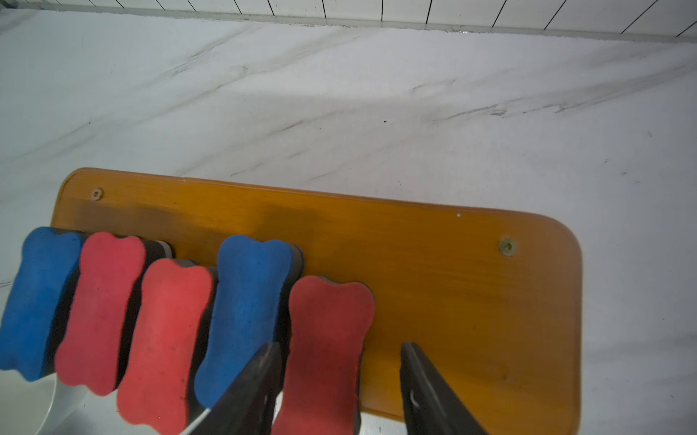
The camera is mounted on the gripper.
fingertip offset to the blue neighbour: 42 mm left; 7 mm up; 21 mm forward.
fingers-to-end red eraser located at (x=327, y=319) vertical offset, gripper frame: 6 mm up.
fingertip-to-end red eraser lateral offset: 6 mm left.
TCP to the end red eraser along tool axis: 12 mm.
